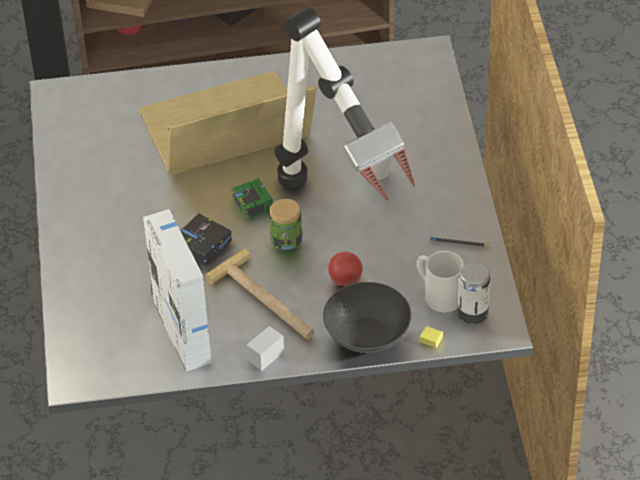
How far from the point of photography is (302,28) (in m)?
4.317

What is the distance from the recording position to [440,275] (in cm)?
449.4

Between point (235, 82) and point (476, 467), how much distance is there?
1185 mm

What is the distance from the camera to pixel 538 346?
4.931 meters

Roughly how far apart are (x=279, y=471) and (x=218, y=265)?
92.8cm

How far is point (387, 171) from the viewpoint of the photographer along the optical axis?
4.735 m

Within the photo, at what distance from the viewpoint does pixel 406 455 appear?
531.7 cm

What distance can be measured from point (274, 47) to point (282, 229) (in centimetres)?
149.5

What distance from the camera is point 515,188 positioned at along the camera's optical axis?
16.392 ft

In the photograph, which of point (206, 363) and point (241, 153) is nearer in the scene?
point (206, 363)

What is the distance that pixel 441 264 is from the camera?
175.91 inches

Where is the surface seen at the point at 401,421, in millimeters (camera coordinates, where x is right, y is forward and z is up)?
(214, 5392, -476)

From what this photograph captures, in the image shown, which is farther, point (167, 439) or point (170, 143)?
point (167, 439)

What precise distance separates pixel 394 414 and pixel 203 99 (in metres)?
1.046

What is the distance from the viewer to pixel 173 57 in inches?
225.01

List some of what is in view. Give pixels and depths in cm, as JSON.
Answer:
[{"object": "bowl", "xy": [367, 316], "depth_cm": 445.7}, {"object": "box", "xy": [177, 290], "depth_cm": 417.9}]

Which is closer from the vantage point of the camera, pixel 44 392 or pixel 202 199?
pixel 202 199

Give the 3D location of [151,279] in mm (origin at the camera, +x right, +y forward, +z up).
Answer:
(-363, 4436, -85)
